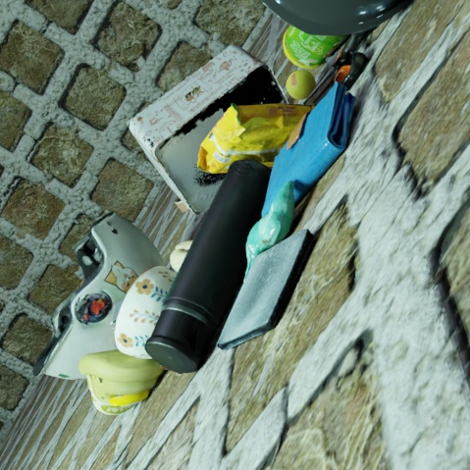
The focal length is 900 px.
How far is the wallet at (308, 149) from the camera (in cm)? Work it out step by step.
Edges: (352, 93), (262, 214)
Physical span ≈ 15.5 cm
Apparent span = √((352 − 262)² + (214 − 93)²) = 151 px
Depth = focal length × physical span / apparent span = 900 × 15.5 / 151 = 92.4 cm
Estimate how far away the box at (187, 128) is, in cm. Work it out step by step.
Edges: (157, 171), (277, 82)
Physical span ≈ 19.2 cm
Apparent span = √((277 − 157)² + (171 − 82)²) = 149 px
Depth = focal length × physical span / apparent span = 900 × 19.2 / 149 = 116.0 cm
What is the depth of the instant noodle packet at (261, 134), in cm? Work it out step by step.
Edges: (197, 166), (311, 106)
Physical span ≈ 14.8 cm
Apparent span = √((311 − 197)² + (166 − 106)²) = 129 px
Depth = focal length × physical span / apparent span = 900 × 14.8 / 129 = 103.3 cm
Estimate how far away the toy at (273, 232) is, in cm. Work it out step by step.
Edges: (292, 181), (246, 272)
Physical span ≈ 10.3 cm
Apparent span = √((292 − 246)² + (272 − 181)²) = 102 px
Depth = focal length × physical span / apparent span = 900 × 10.3 / 102 = 90.9 cm
